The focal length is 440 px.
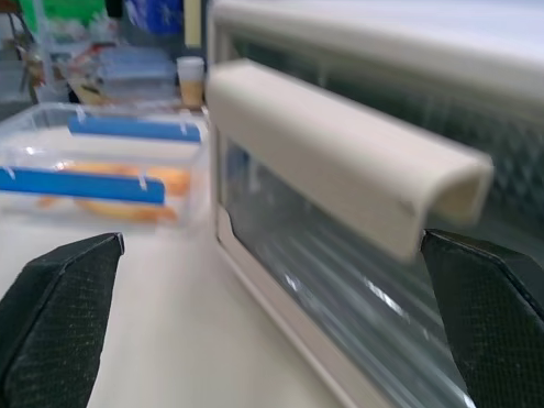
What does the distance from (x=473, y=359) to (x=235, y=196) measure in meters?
0.24

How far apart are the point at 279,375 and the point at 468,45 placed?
196 mm

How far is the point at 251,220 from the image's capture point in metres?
0.32

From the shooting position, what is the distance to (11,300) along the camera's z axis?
0.07 metres

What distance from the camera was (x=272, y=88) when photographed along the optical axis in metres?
0.18

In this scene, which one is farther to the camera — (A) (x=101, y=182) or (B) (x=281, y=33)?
(A) (x=101, y=182)

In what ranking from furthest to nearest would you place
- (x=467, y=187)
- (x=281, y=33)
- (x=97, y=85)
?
(x=97, y=85) > (x=281, y=33) > (x=467, y=187)

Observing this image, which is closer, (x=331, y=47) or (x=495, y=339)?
(x=495, y=339)

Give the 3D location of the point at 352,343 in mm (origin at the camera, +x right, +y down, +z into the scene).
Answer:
(43, 75, 231)

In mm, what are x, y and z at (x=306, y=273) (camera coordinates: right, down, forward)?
(22, 45, 281)

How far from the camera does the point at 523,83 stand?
0.378 ft

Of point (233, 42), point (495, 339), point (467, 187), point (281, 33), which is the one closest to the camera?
point (495, 339)

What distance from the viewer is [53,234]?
368mm

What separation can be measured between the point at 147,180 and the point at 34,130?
0.19 m

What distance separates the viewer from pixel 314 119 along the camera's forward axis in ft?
0.48

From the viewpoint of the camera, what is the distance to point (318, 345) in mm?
226

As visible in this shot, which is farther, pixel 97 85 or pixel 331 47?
pixel 97 85

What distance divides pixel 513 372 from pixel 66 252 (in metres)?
0.08

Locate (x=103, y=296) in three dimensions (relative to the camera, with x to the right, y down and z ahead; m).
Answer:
(-0.035, 0.019, 0.088)

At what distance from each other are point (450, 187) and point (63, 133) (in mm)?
492

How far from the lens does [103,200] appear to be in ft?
1.19

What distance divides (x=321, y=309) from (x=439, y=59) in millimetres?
159

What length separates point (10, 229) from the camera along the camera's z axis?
0.37 metres
